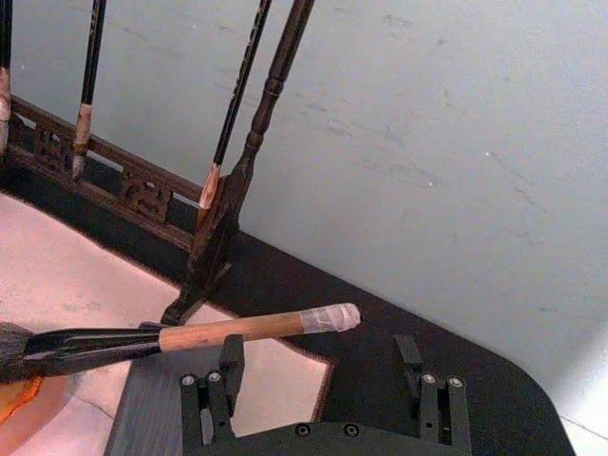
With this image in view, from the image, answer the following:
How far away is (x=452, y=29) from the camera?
1.164ft

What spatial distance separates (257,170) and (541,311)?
0.370m

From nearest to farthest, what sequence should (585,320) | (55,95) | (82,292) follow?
(82,292) < (585,320) < (55,95)

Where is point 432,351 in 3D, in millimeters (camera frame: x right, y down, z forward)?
(144, 135, 411)

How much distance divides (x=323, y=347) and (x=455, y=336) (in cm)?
18.6

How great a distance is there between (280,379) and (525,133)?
0.330m

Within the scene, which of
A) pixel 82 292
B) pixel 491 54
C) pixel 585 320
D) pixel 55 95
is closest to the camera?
pixel 82 292

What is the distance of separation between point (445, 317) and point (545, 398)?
128mm

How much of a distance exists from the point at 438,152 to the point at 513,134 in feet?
0.237

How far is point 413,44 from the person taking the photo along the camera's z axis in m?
0.368

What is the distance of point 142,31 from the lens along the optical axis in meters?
0.439

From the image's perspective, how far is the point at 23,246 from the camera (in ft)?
1.065

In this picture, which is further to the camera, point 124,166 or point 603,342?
point 603,342

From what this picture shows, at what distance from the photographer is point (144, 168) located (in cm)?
31.0

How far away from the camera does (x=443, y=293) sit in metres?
0.450

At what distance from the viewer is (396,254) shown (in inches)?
17.71

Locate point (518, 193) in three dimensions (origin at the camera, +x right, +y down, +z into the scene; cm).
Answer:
(22.6, -3.7, 38.9)

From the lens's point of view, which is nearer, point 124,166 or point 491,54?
point 124,166

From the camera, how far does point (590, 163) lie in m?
0.362

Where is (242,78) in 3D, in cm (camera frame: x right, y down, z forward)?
(-4.0, -10.2, 25.3)

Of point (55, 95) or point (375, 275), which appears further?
point (55, 95)

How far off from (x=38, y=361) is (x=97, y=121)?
0.392m

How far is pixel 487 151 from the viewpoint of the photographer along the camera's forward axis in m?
0.383
